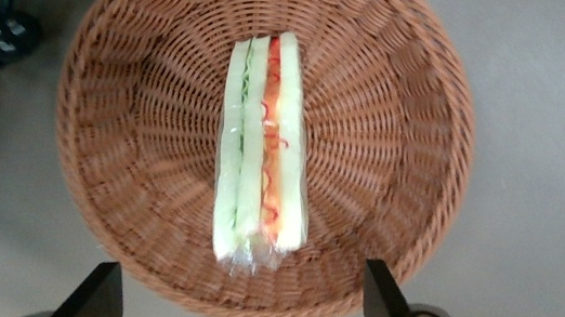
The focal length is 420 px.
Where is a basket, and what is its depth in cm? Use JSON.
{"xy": [386, 30], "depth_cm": 29.7}
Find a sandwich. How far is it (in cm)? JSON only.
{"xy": [261, 156], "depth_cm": 24.9}
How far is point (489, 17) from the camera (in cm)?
31.5
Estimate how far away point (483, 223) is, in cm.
34.9
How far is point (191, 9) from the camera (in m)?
0.308
